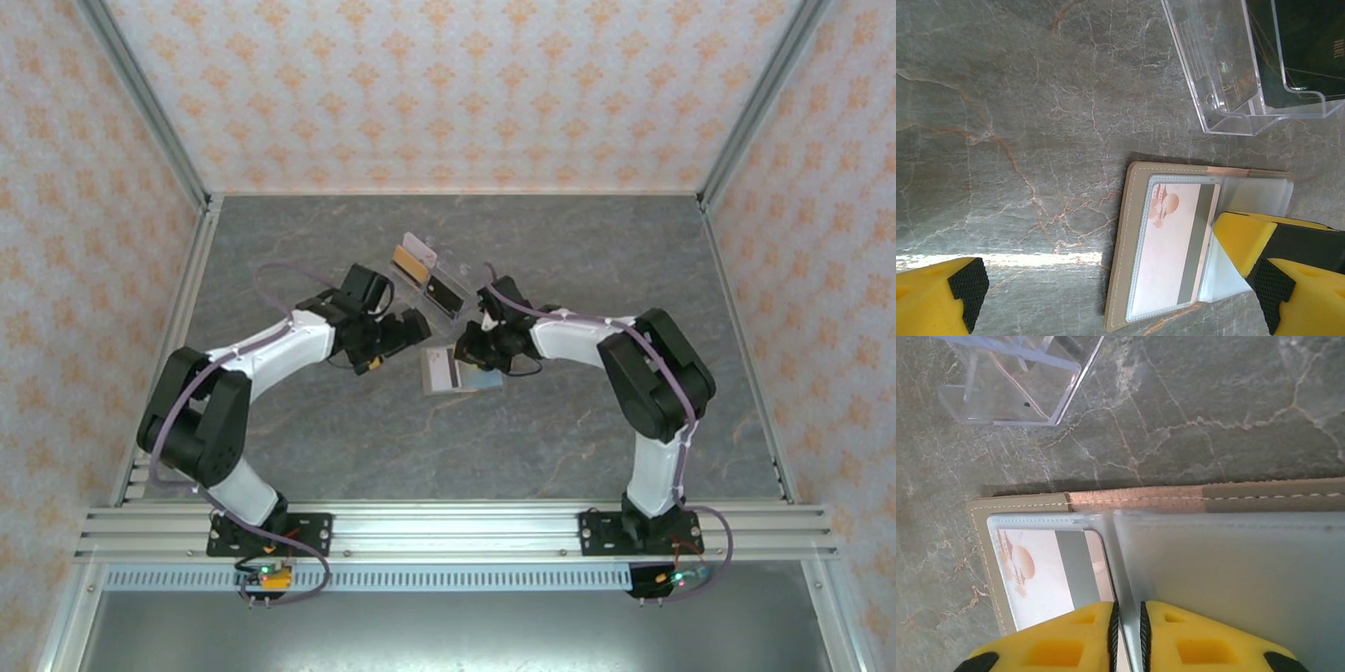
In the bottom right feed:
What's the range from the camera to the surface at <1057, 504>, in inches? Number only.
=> 4.1
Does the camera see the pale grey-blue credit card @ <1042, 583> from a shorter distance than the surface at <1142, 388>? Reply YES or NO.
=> NO.
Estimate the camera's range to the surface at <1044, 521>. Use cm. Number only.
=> 10.6
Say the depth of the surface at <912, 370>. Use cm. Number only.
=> 14.3
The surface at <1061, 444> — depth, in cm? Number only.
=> 10.2
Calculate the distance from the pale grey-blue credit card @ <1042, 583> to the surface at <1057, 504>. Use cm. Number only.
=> 2.9
